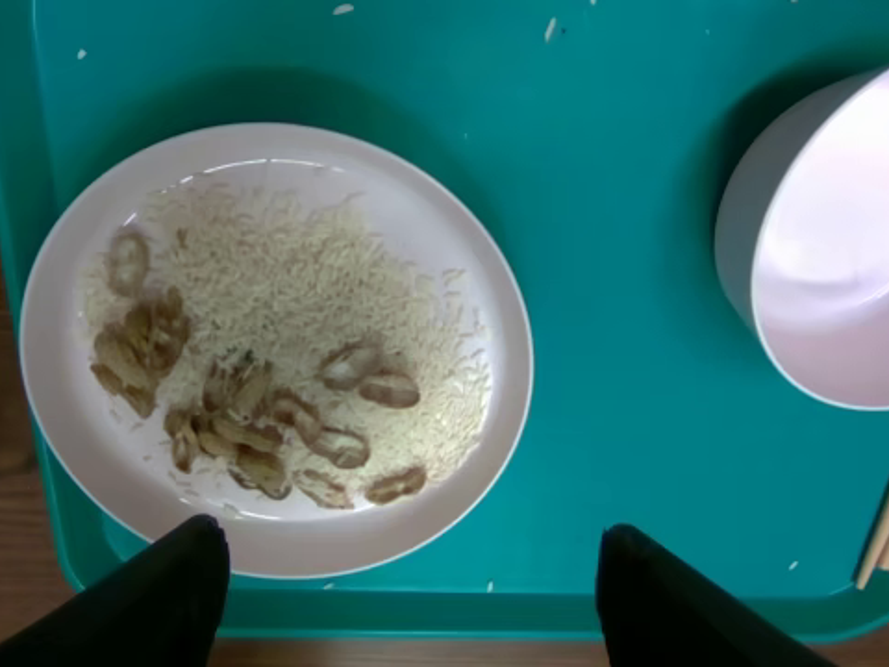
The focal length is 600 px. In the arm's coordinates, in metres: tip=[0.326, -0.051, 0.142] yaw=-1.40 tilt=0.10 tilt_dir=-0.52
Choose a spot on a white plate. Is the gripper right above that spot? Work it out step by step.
White plate: at (291, 538)
Where the gripper would land: (388, 289)
Offset right in the image ≈ -0.044 m
Offset up in the image ≈ -0.113 m
Image right, in the arm's axes = (cos(yaw), sin(yaw)) = (cos(-1.40), sin(-1.40)) = (0.170, -0.985)
Image up, in the arm's axes = (-sin(yaw), cos(yaw)) = (0.985, 0.170)
Move = offset right · image right + offset up · image up = -0.044 · (0.170, -0.985) + (-0.113) · (0.985, 0.170) = (-0.119, 0.024) m
Target = tip + move = (0.326, -0.051) + (-0.119, 0.024) = (0.207, -0.027) m
Length of the move = √((-0.119)² + 0.024²) = 0.121 m
Lined up (within 0.02 m)? 0.121 ≥ 0.02, so no
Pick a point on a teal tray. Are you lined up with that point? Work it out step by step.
Teal tray: at (584, 132)
Where the gripper would land: (388, 289)
Offset right in the image ≈ 0.070 m
Offset up in the image ≈ 0.056 m
Image right, in the arm's axes = (cos(yaw), sin(yaw)) = (cos(-1.40), sin(-1.40)) = (0.170, -0.985)
Image up, in the arm's axes = (-sin(yaw), cos(yaw)) = (0.985, 0.170)
Move = offset right · image right + offset up · image up = 0.070 · (0.170, -0.985) + 0.056 · (0.985, 0.170) = (0.067, -0.059) m
Target = tip + move = (0.326, -0.051) + (0.067, -0.059) = (0.393, -0.110) m
Length of the move = √(0.067² + (-0.059)²) = 0.089 m
Lined up (within 0.02 m)? 0.089 ≥ 0.02, so no
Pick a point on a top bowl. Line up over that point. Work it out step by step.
Top bowl: at (860, 247)
Where the gripper would land: (388, 289)
Offset right in the image ≈ 0.184 m
Offset up in the image ≈ 0.015 m
Image right, in the arm's axes = (cos(yaw), sin(yaw)) = (cos(-1.40), sin(-1.40)) = (0.170, -0.985)
Image up, in the arm's axes = (-sin(yaw), cos(yaw)) = (0.985, 0.170)
Move = offset right · image right + offset up · image up = 0.184 · (0.170, -0.985) + 0.015 · (0.985, 0.170) = (0.046, -0.179) m
Target = tip + move = (0.326, -0.051) + (0.046, -0.179) = (0.372, -0.230) m
Length of the move = √(0.046² + (-0.179)²) = 0.185 m
Lined up to begin with (within 0.02 m)? 0.185 ≥ 0.02, so no
